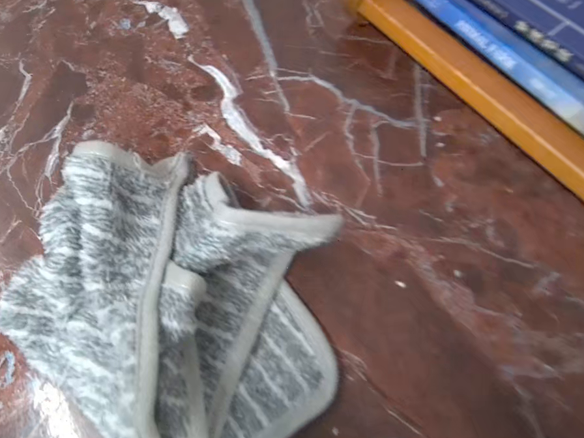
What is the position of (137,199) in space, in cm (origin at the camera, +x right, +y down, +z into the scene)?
(-7.9, -0.9, 21.4)

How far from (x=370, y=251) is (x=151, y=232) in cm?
11.2

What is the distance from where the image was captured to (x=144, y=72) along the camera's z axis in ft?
0.937

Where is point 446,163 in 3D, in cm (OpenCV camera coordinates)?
(7.6, -2.8, 26.4)

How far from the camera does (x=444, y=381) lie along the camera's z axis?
22.3 cm

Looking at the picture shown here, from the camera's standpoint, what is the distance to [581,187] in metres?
0.238

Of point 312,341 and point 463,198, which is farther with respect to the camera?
point 463,198

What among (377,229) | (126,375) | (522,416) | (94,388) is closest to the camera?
(126,375)

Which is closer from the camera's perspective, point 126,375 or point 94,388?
point 126,375

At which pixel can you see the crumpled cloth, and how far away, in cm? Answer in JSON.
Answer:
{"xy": [148, 298], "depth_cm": 18.0}

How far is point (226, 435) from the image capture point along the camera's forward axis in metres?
0.201

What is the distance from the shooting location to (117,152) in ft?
0.660

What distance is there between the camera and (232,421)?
203 mm

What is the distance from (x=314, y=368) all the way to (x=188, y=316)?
6.8cm

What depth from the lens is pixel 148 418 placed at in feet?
0.528

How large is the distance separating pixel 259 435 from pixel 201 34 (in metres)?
0.237

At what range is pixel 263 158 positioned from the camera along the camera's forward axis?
0.862ft

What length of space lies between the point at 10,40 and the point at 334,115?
0.830ft
